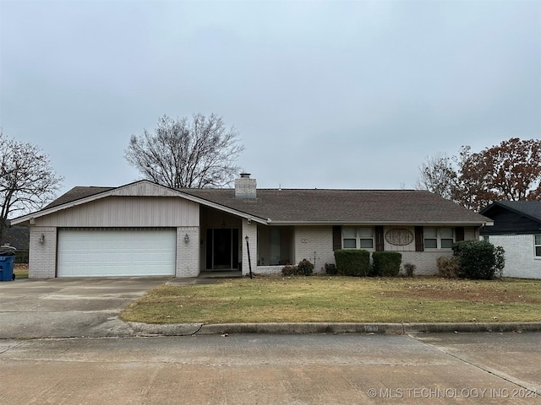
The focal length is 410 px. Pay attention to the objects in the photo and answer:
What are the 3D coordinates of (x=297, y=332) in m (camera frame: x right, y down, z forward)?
(0.49, 2.32, 7.34)

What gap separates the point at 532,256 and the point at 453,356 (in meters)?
17.8

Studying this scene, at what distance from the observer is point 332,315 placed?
811cm

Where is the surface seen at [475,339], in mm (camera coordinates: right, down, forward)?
(3492, 2340, 7055)

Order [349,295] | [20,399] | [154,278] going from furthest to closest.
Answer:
[154,278]
[349,295]
[20,399]

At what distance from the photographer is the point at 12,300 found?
1056 cm

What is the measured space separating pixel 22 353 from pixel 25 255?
1233 inches

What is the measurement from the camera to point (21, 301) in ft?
34.2

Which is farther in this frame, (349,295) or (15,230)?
(15,230)

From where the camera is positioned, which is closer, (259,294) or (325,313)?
(325,313)

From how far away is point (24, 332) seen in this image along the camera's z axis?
7359 millimetres

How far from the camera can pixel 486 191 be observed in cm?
3853

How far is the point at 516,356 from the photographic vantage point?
19.8 ft

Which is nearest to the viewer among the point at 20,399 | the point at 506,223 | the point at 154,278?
the point at 20,399

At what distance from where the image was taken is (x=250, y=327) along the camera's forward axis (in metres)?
7.34

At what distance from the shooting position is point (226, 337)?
7125 millimetres

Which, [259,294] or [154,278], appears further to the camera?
[154,278]

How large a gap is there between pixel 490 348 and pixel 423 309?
2412mm

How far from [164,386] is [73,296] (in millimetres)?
7720

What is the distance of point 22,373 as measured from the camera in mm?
5211

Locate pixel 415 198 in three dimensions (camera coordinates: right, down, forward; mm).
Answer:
(7768, -204, 22188)

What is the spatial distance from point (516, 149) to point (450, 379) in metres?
39.9

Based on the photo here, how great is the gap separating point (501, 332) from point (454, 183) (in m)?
35.3
